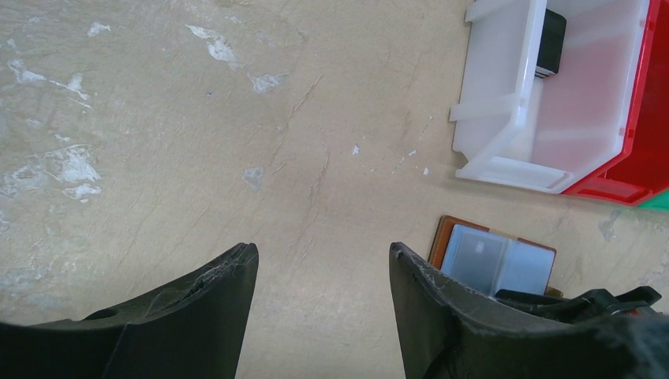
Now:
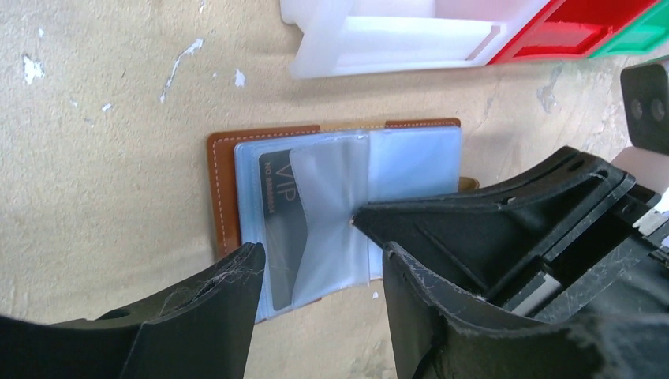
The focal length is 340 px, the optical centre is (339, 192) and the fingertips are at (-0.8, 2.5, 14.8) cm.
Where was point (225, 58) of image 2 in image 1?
[422, 160]
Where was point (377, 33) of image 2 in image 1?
[503, 165]
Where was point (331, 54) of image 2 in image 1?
[480, 170]
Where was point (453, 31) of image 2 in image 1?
[541, 171]
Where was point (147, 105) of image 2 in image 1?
[386, 173]
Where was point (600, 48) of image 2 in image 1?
[646, 202]
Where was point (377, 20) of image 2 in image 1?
[504, 159]
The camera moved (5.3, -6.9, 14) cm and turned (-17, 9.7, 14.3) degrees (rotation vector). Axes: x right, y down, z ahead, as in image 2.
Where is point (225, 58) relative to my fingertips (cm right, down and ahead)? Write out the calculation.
Match in image 1: (422, 160)
Lens distortion: small
Corrected for the turn = (422, 160) rotated by (17, -9.7, -14.3) degrees = (343, 41)
Disparity in x = 343 - 225 = 118 px
Pixels from centre = 343 - 339 = 4 px
Depth = (focal length * move right - pixels from centre * move ahead) / disparity = (340 * 5.3 - 4 * 14) / 118 = (1802 - 56) / 118 = 1746 / 118 = 14.8 cm
Right of the camera = (x - centre x) * depth / focal length = (225 - 339) * 14.8 / 340 = -5.0 cm
Down from the camera = (y - centre y) * depth / focal length = (58 - 192) * 14.8 / 340 = -5.8 cm
Offset = (right, down, depth) - fingertips = (-5.0, -5.8, 14.8) - (-0.8, 2.5, 14.8) = (-4.2, -8.3, 0.0) cm
Would the fingertips close on that exact spot? no
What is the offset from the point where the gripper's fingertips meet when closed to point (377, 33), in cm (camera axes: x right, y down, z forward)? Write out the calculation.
Match in image 1: (503, 165)
Lens distortion: small
Corrected for the turn = (503, 165) rotated by (17, -9.7, -14.3) degrees = (423, 29)
Disparity in x = 423 - 377 = 46 px
Pixels from centre = 423 - 339 = 84 px
Depth = (focal length * move right - pixels from centre * move ahead) / disparity = (340 * 5.3 - 84 * 14) / 46 = (1802 - 1176) / 46 = 626 / 46 = 13.6 cm
Right of the camera = (x - centre x) * depth / focal length = (377 - 339) * 13.6 / 340 = 1.5 cm
Down from the camera = (y - centre y) * depth / focal length = (33 - 192) * 13.6 / 340 = -6.4 cm
Offset = (right, down, depth) - fingertips = (1.5, -6.4, 13.6) - (-0.8, 2.5, 14.8) = (2.3, -8.9, -1.2) cm
Would the fingertips close on that exact spot? no
